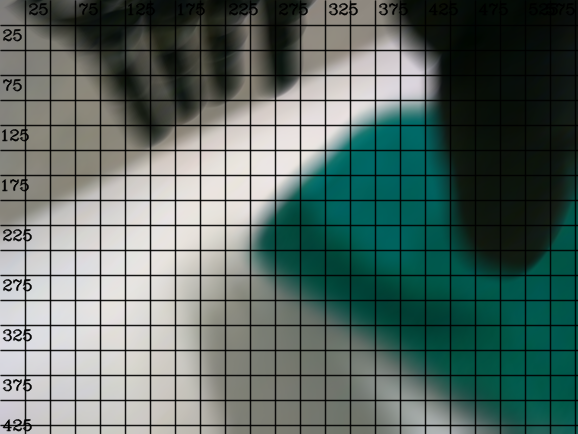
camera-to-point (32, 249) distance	46.9 centimeters
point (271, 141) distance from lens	51.0 centimeters
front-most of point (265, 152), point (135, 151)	Point (265, 152)
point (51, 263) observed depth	41.8 centimeters
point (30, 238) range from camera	50.5 centimeters
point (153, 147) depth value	63.6 centimeters
